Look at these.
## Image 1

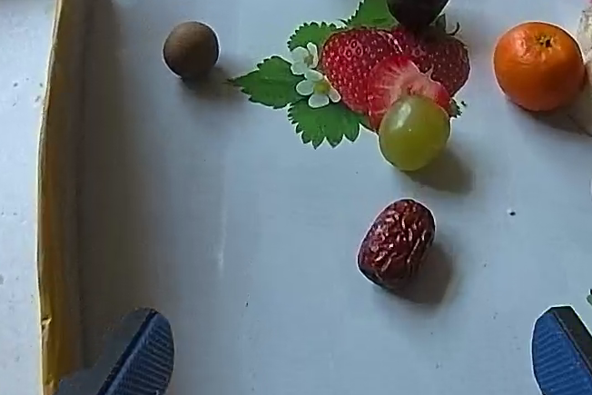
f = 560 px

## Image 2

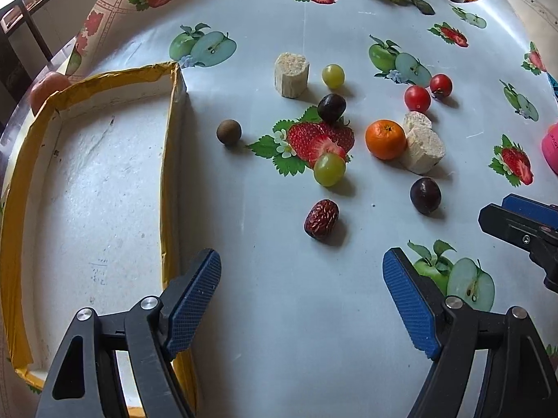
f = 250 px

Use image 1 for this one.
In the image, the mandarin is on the right.
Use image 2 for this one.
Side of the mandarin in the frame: right.
